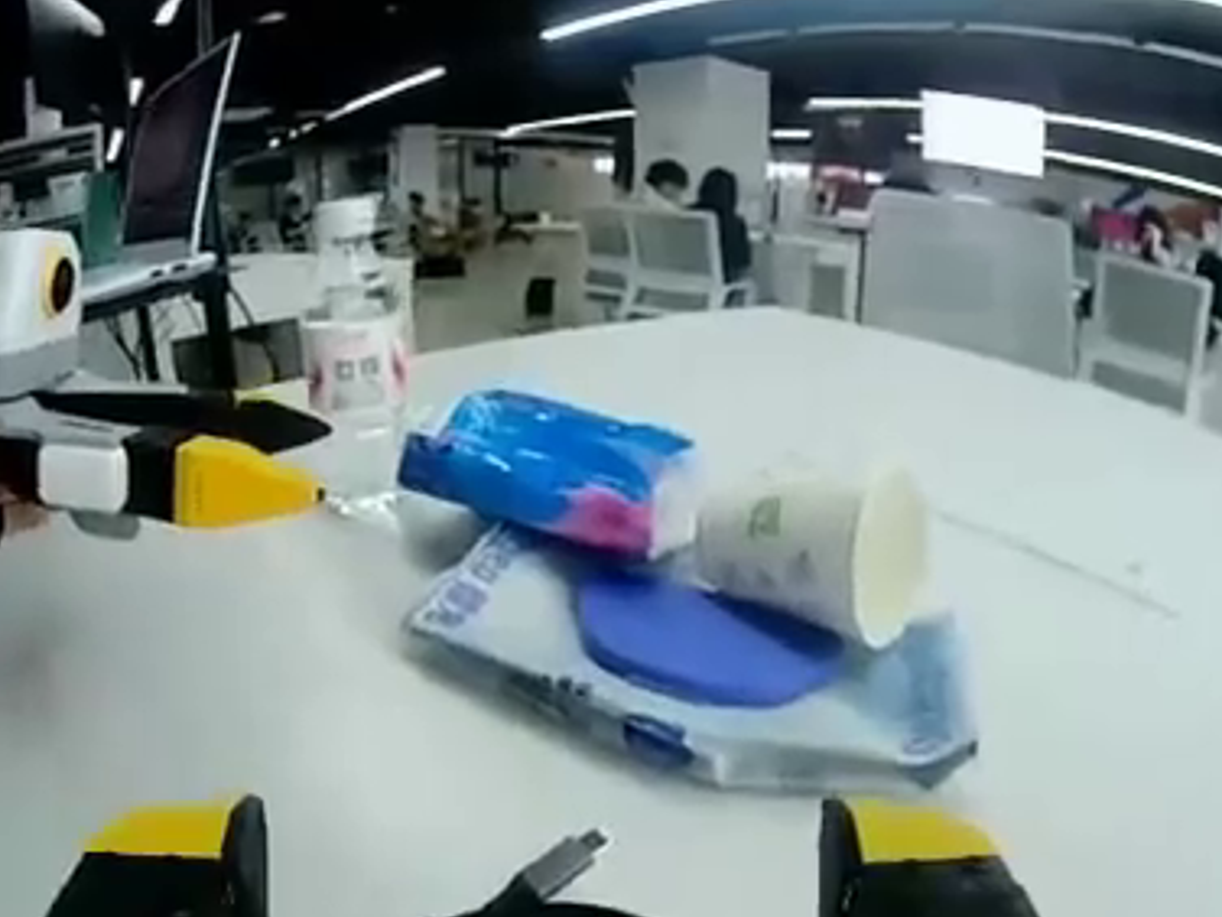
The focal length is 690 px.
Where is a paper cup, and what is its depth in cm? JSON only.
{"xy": [827, 551], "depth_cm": 23.1}
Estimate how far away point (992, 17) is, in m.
3.19
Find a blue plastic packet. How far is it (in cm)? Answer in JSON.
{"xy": [609, 486], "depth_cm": 29.2}
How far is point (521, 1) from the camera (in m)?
4.32
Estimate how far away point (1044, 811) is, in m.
0.17
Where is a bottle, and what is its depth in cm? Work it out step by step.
Pixel: (355, 356)
Edges: (308, 358), (405, 350)
Apparent size = sqrt((405 - 308)**2 + (358 - 350)**2) = 97 px
Physical size ~ 5.4 cm
Depth = focal length * physical size / apparent size = 690 * 5.4 / 97 = 38.4 cm
